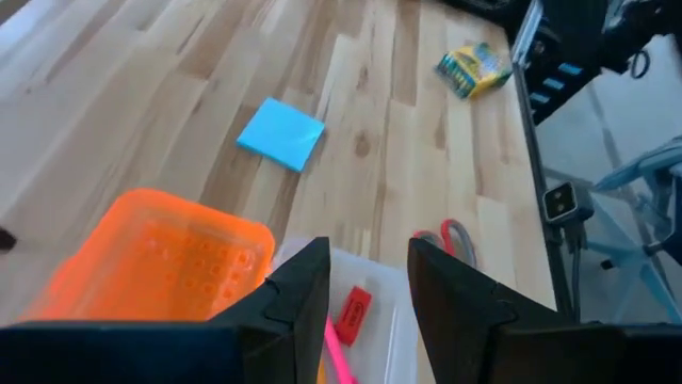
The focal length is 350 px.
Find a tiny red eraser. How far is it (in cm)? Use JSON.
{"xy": [356, 305], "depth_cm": 31.7}
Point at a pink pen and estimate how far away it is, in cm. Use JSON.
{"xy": [342, 368], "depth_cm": 28.8}
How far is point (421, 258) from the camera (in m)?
0.09
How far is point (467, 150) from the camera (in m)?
0.48
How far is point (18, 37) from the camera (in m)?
0.36
